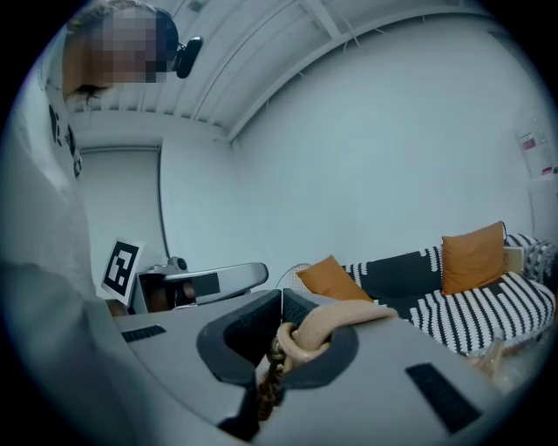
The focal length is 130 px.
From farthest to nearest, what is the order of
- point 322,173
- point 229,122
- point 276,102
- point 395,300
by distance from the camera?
point 229,122
point 276,102
point 322,173
point 395,300

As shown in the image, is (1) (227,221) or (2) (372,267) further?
(1) (227,221)

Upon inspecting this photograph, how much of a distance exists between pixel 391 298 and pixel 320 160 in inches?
54.52

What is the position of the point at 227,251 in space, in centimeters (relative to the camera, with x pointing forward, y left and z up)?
(153.0, 64.0, -30.9)

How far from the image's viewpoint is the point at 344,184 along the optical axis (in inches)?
43.31

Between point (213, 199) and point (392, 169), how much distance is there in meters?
1.894

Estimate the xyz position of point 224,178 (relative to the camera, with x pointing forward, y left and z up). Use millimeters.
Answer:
(1731, 795, 676)

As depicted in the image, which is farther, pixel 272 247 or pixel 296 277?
pixel 272 247

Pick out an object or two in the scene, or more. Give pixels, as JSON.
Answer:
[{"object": "braided cord", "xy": [267, 383]}]

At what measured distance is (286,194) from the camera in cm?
149.5

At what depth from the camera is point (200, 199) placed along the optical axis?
4.698 ft

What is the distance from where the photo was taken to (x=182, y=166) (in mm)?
1322

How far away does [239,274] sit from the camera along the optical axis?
13.0 centimetres

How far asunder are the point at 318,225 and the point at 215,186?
1.369 metres

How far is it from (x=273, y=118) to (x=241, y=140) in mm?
693

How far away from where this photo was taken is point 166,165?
118.1 centimetres

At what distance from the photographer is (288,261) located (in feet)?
5.089

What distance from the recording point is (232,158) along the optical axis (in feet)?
6.264
